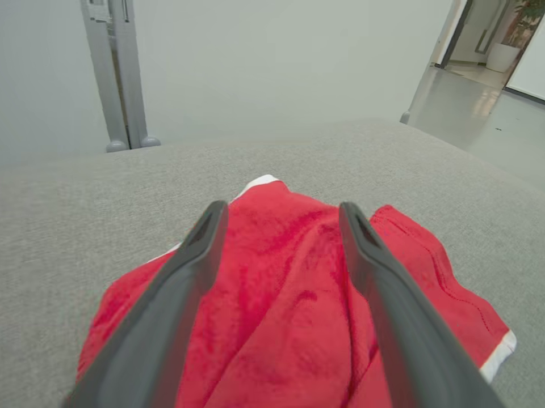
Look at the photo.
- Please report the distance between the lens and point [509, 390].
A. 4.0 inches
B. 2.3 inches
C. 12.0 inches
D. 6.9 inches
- D
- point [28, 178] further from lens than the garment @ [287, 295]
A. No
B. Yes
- B
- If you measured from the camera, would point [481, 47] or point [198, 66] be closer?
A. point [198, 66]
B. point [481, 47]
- A
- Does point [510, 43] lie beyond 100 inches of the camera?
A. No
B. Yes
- B
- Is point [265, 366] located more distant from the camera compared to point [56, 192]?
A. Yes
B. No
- B
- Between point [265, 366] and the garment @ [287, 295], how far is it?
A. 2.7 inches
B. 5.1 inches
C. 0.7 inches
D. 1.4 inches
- D
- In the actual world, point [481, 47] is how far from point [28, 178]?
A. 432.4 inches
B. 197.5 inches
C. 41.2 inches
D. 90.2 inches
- B
